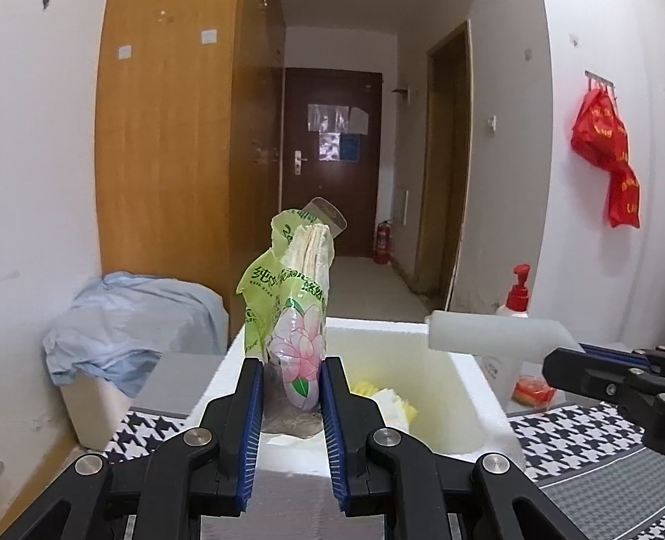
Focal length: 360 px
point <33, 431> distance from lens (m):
0.79
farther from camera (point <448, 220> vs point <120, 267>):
point <448, 220>
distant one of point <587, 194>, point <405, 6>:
point <405, 6>
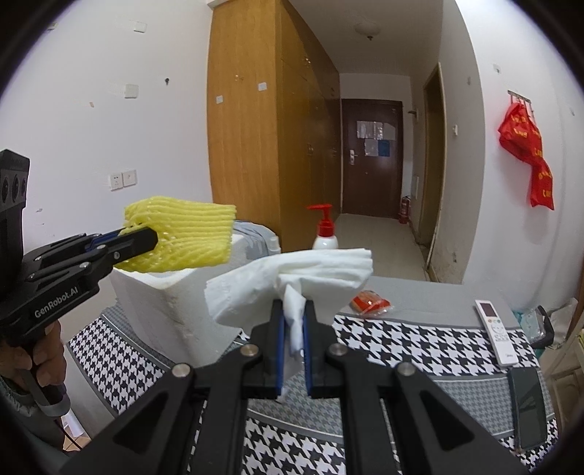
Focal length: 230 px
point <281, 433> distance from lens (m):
0.20
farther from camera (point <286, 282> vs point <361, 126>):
point <361, 126>
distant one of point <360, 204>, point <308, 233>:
point <360, 204>
